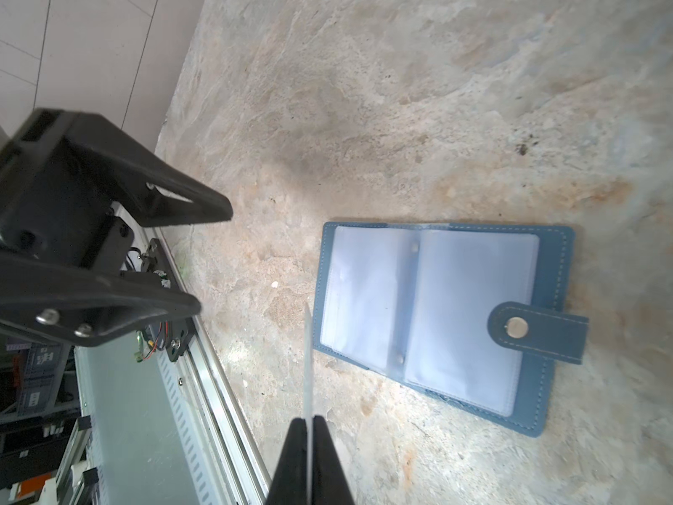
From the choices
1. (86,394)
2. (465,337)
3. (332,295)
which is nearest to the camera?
(465,337)

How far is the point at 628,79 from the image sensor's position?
16.3 centimetres

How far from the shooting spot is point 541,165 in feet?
0.58

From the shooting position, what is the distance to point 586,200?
0.540ft

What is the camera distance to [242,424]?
0.947 feet

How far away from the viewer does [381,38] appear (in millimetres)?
249

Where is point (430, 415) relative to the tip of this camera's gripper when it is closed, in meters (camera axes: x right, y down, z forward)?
(0.073, 0.044, 0.099)

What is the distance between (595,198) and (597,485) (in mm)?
130

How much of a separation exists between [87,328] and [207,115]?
0.36 metres

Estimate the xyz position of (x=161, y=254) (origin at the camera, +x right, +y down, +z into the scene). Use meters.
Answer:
(-0.284, 0.004, 0.428)

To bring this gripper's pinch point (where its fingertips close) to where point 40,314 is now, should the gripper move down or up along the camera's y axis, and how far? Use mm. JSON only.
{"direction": "up", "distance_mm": 31}

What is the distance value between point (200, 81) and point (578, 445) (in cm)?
54.4

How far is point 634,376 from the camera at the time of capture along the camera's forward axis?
145 mm

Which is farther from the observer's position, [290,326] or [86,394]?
[86,394]

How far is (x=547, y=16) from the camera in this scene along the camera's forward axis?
7.32 inches

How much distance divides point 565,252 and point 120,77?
2.157 ft

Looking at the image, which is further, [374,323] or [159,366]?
[159,366]

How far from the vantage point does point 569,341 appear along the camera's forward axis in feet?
0.48

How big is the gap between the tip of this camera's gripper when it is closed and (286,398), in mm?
190

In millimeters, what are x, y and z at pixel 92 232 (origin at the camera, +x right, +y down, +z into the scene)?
(-138, -11, 145)

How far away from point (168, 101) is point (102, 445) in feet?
2.22

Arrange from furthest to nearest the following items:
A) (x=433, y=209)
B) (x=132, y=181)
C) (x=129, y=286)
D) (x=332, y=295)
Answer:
(x=332, y=295) → (x=433, y=209) → (x=132, y=181) → (x=129, y=286)

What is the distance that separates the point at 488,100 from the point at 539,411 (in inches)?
6.69

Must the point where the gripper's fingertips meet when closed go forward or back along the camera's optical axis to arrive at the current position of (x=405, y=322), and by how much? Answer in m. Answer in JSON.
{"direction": "forward", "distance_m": 0.105}

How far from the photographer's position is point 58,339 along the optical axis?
119mm

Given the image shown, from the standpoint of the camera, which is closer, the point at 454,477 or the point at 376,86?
the point at 454,477

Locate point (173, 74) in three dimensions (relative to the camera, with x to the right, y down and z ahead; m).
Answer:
(-0.312, -0.314, 0.523)
